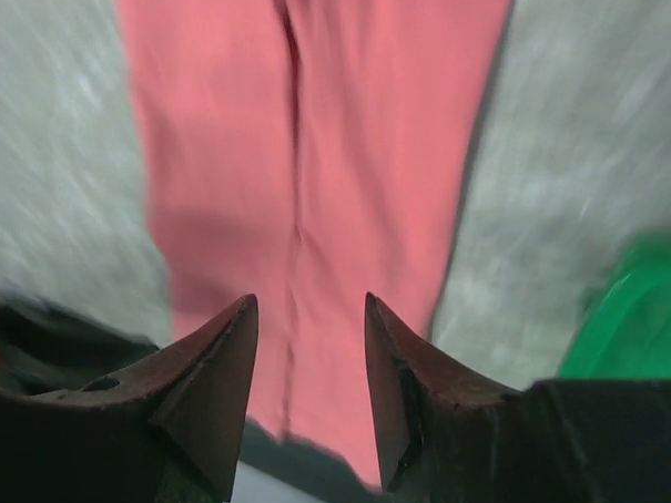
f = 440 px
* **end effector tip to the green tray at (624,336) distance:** 19.9cm
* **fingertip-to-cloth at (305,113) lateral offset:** 0.8cm to the left
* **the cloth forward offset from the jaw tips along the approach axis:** 16.0cm
